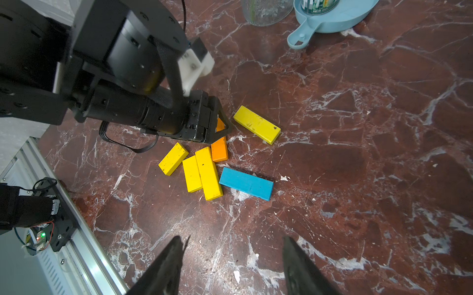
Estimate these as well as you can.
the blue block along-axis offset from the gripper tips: 0.16 metres
